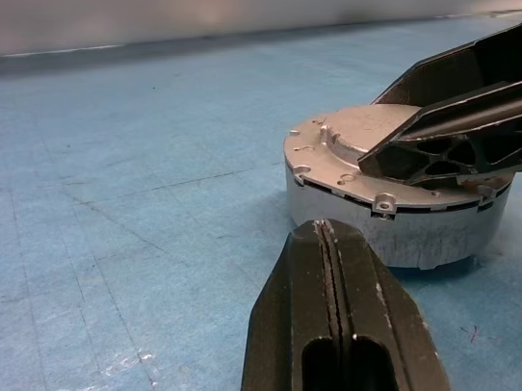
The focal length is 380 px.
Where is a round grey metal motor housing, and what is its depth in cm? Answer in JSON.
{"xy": [422, 227], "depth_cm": 12.1}
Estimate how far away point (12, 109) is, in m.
0.30
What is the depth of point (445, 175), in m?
0.12
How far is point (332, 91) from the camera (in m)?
0.34
